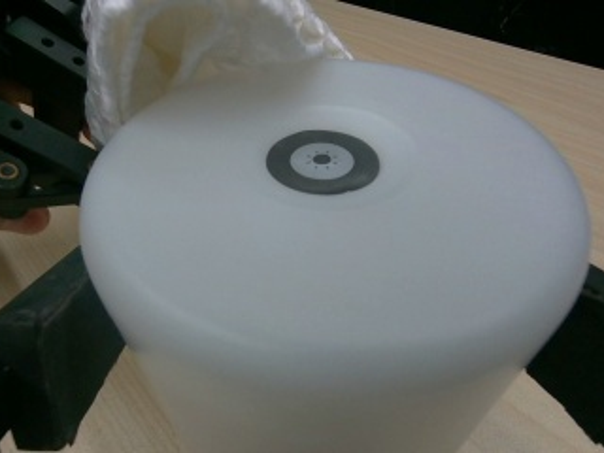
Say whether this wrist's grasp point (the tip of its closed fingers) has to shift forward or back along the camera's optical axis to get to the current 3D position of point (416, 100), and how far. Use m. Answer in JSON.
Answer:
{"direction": "back", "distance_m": 0.042}

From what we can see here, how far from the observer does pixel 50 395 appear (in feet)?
0.190

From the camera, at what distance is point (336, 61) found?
0.266ft

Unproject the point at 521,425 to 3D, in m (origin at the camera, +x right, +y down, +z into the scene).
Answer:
(0.081, 0.073, 0.155)

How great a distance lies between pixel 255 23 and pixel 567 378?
0.086 m

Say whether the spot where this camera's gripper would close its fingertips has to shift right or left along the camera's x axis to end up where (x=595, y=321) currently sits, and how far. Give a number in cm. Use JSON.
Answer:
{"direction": "right", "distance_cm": 4.4}

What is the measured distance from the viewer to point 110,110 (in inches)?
3.70

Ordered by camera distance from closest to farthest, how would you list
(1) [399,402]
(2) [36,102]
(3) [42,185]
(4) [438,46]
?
(1) [399,402], (3) [42,185], (2) [36,102], (4) [438,46]

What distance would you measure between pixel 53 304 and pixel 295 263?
39 mm

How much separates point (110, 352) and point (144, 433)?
93 mm

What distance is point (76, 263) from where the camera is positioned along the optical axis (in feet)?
0.229

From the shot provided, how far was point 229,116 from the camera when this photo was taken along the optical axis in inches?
2.64

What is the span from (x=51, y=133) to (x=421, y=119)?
101 millimetres

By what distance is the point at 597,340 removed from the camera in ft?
0.222

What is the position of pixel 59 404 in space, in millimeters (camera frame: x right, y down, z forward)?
(-37, 27, 60)

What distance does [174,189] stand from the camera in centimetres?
5.5

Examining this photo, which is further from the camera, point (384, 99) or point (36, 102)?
point (36, 102)

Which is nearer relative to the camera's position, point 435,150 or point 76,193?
point 435,150

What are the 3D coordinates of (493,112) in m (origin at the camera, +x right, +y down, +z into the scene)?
(0.031, -0.019, 0.068)

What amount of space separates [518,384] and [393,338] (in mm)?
154

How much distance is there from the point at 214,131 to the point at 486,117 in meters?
0.044

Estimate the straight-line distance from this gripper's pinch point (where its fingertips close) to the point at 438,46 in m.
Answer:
0.379

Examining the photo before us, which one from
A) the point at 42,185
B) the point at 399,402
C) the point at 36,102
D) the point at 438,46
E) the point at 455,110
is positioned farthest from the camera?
the point at 438,46

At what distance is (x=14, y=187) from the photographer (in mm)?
103

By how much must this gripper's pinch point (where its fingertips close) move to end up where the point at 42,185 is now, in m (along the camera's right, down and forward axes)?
(-0.077, -0.018, 0.001)

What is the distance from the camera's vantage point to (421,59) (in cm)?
39.2

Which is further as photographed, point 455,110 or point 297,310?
point 455,110
